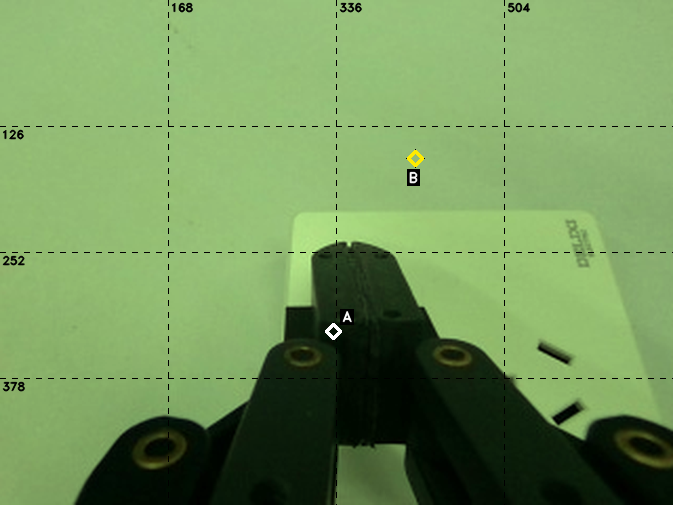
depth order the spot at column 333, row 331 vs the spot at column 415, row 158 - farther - the spot at column 415, row 158
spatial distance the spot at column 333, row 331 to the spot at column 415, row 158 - 11.0 cm
